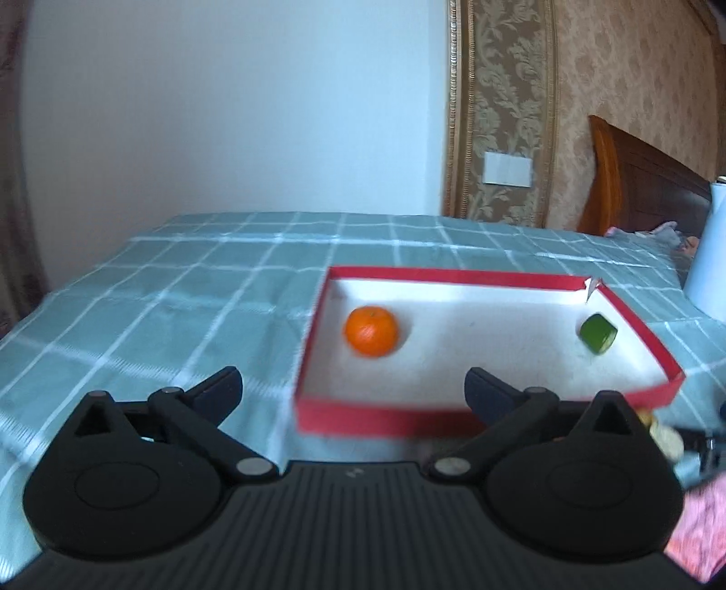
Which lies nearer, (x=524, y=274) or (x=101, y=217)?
(x=524, y=274)

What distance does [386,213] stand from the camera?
0.93 m

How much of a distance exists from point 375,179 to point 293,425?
2.591 feet

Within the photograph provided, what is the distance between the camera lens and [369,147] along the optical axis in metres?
0.85

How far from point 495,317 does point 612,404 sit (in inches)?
9.88

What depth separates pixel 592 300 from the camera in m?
0.33

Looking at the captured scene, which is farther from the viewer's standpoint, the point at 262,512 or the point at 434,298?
the point at 434,298

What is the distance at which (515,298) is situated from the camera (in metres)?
0.34

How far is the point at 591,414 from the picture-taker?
0.234ft

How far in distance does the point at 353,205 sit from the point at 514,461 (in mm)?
887

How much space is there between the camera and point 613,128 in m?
0.88

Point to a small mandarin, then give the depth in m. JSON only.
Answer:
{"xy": [372, 330], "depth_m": 0.247}

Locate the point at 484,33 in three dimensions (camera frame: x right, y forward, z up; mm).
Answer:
(353, 667, 679)

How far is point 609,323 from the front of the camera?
24.9 cm

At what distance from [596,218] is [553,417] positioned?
1227 millimetres

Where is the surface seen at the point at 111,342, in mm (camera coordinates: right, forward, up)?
(-231, 259, -53)

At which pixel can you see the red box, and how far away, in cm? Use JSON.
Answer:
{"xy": [377, 420], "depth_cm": 17.9}

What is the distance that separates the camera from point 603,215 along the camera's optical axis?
3.020 feet

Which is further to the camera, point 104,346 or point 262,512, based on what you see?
point 104,346
